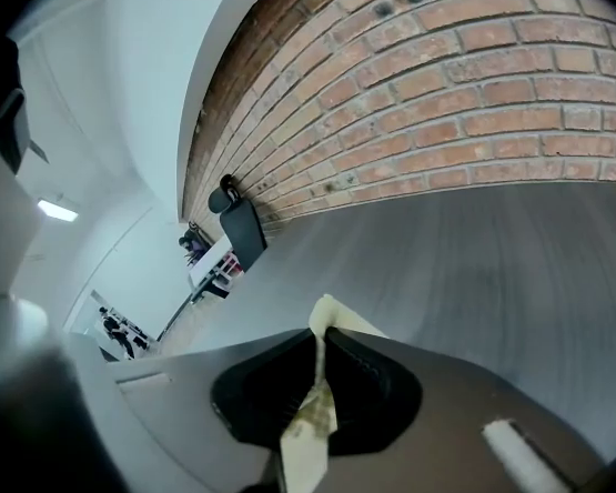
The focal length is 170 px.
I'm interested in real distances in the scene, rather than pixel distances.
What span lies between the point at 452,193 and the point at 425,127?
174 mm

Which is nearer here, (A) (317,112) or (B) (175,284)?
(A) (317,112)

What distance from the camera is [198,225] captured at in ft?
8.747

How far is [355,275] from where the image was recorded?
1.115 ft

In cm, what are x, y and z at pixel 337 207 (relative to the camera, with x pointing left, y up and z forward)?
(-11.3, 15.1, 62.3)

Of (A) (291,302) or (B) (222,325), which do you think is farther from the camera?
(B) (222,325)

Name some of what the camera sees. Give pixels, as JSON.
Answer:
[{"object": "pants", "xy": [323, 320]}]

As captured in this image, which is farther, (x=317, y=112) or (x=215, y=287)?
(x=215, y=287)

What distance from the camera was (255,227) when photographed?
83.1 centimetres

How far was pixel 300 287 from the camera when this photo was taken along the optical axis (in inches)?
16.54

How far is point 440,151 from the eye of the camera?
0.956 ft

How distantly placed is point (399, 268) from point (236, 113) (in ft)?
2.485

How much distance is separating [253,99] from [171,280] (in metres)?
4.028

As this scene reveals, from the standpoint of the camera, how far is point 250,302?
1.653 ft

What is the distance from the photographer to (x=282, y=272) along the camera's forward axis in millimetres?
519

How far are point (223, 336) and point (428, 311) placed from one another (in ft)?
1.740

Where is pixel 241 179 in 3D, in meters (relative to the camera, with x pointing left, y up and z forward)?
(0.366, 0.364, 0.858)

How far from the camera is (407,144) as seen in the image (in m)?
0.329
